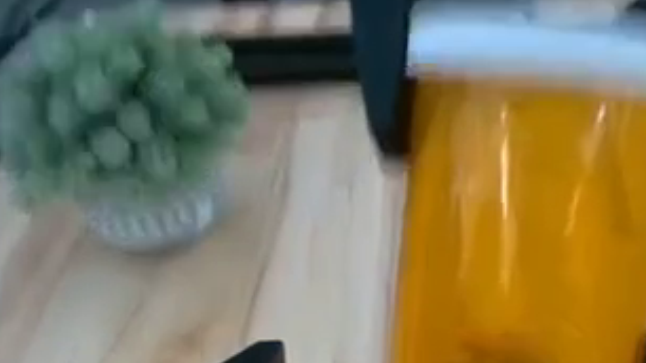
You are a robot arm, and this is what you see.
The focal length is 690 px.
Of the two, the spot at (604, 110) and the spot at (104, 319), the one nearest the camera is the spot at (604, 110).
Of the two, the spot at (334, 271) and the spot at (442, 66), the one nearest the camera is the spot at (442, 66).
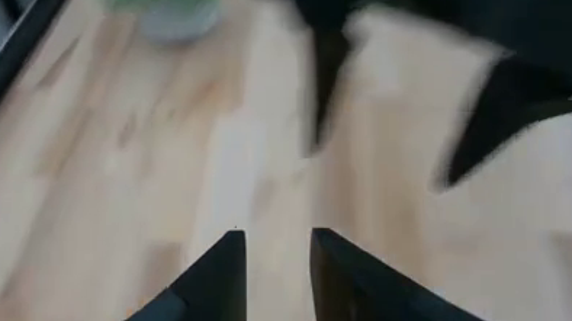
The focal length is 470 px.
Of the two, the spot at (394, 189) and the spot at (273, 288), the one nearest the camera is the spot at (273, 288).
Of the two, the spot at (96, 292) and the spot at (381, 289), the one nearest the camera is the spot at (381, 289).
